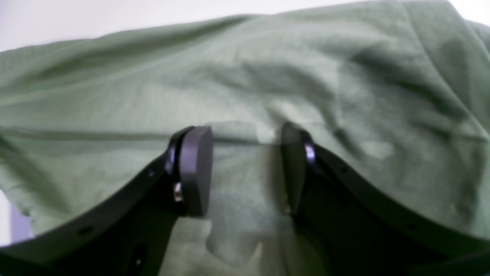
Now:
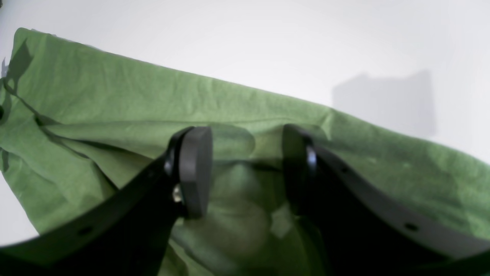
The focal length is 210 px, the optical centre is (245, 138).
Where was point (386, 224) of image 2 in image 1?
on the gripper
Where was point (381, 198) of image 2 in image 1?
on the gripper
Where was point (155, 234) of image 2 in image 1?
on the gripper
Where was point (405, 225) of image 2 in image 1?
on the gripper
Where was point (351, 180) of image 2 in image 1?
on the gripper
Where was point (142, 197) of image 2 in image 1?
on the gripper
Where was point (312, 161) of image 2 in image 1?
on the gripper
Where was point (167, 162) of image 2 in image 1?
on the gripper
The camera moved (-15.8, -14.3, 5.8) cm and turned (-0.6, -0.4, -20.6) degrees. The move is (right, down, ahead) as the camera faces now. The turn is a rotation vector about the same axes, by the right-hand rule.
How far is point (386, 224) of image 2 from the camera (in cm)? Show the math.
In image 1: it moves with the camera, so can't triangulate
Estimated depth ≈ 5.2 cm
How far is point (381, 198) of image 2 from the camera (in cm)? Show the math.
In image 1: it moves with the camera, so can't triangulate
Estimated depth ≈ 6.2 cm
